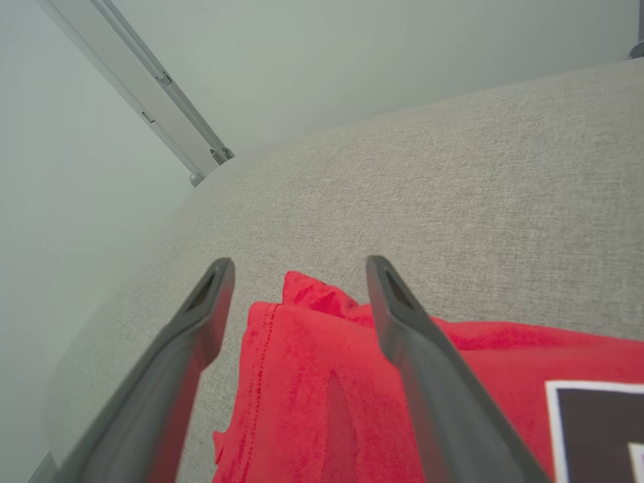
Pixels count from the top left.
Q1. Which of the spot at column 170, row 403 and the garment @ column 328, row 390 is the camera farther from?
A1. The garment @ column 328, row 390.

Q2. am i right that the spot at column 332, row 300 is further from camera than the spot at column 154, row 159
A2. No

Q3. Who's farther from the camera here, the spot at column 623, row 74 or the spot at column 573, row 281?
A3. The spot at column 623, row 74, it's more distant.

